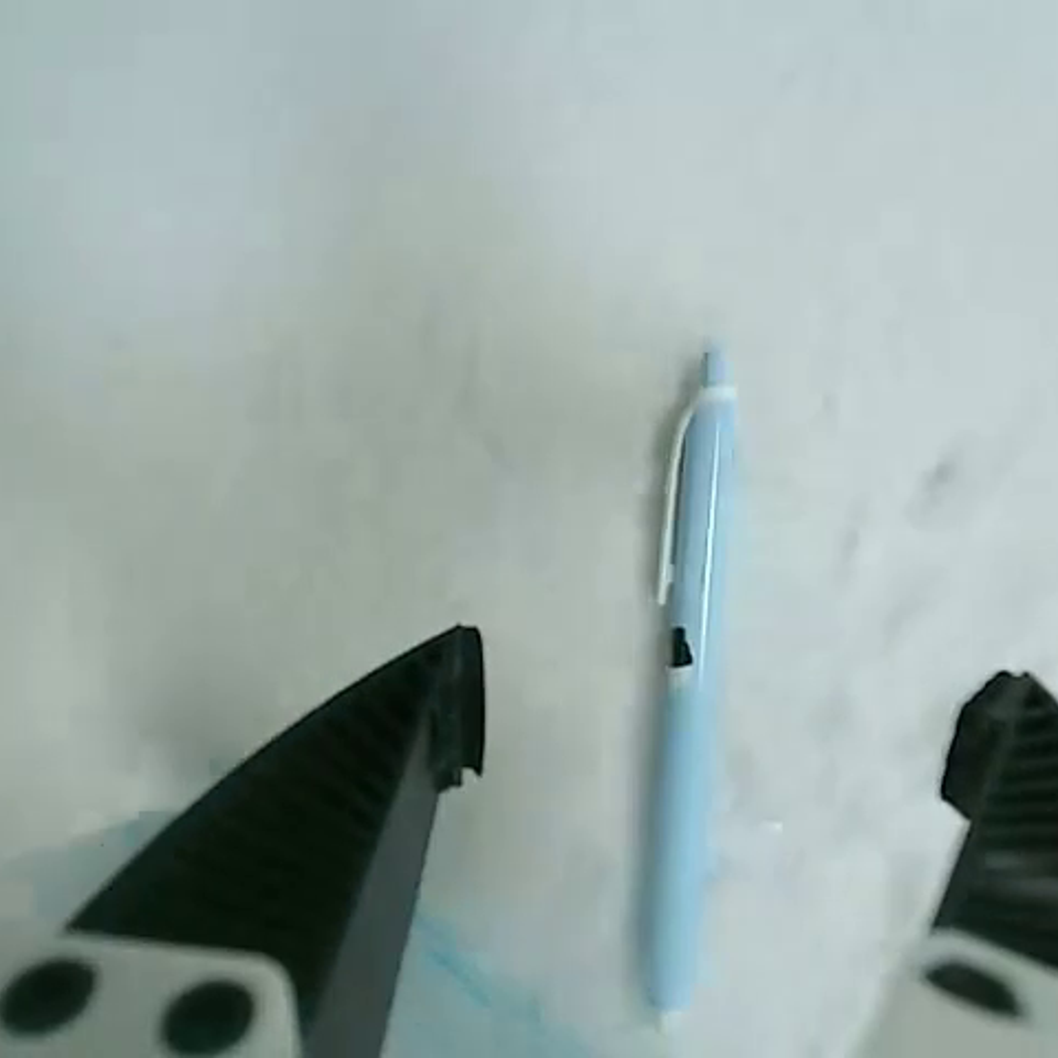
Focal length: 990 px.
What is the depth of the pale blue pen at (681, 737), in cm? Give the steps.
True span ≈ 15.9 cm
Edges: (663, 1013), (708, 348)
Apparent span = √((708 - 663)² + (1013 - 348)²) = 667 px
Distance from the camera = focal length · true span / apparent span = 990 · 15.9 / 667 = 23.6 cm
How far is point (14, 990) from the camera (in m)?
0.074
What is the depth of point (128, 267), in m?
0.313
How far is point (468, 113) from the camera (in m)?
0.290
